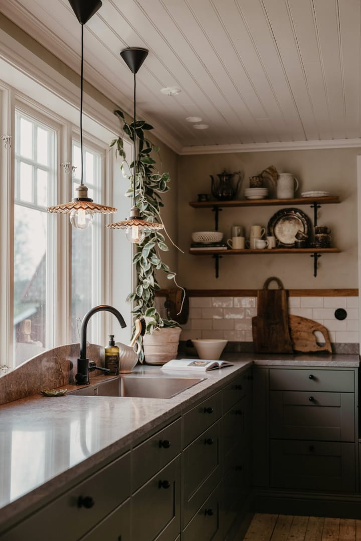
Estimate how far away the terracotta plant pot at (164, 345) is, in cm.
378.3
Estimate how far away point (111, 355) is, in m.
3.195
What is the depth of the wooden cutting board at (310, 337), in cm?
453.5
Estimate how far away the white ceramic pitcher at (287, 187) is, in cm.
456.2
